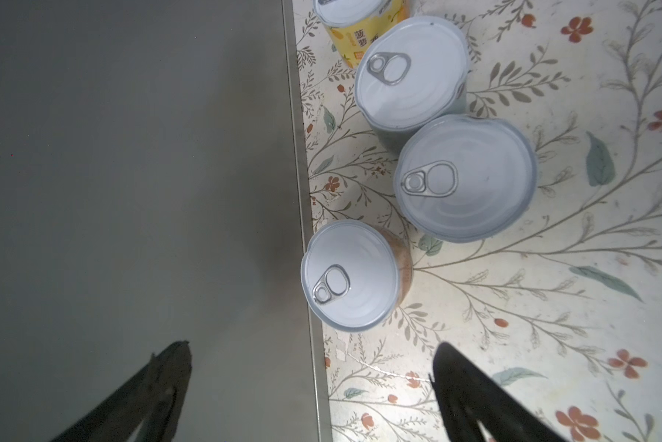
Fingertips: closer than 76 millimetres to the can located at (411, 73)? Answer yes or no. no
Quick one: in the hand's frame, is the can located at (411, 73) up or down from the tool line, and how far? up by 92 millimetres
